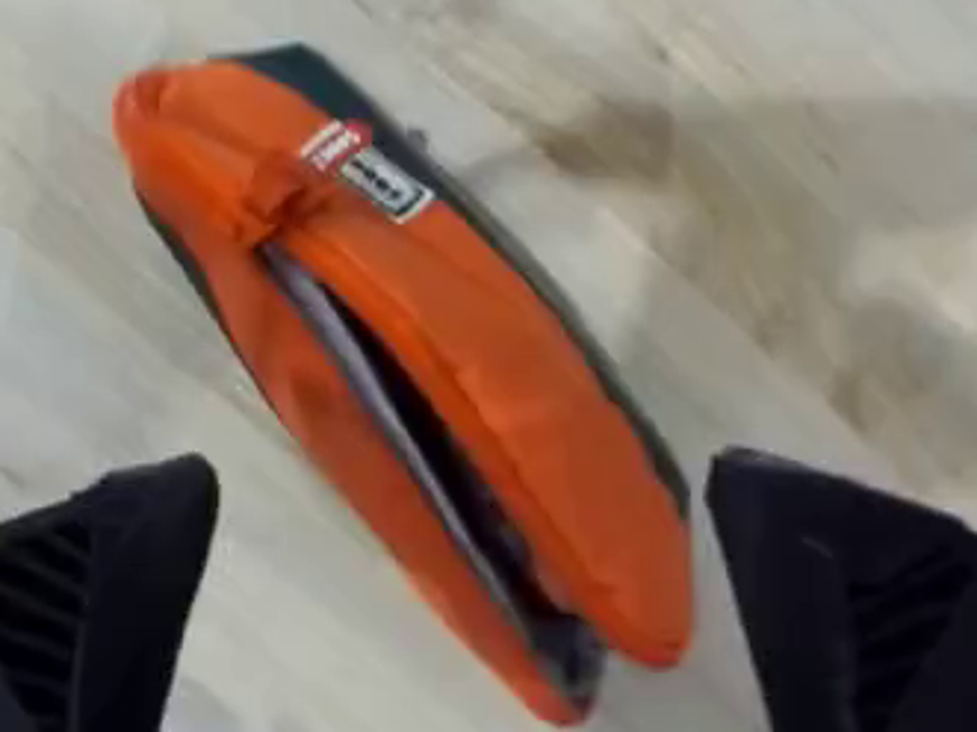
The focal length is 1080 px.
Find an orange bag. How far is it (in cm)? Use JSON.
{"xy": [426, 364], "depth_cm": 27.2}
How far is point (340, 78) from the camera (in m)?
0.35
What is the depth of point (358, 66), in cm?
35.0
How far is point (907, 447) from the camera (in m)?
0.36
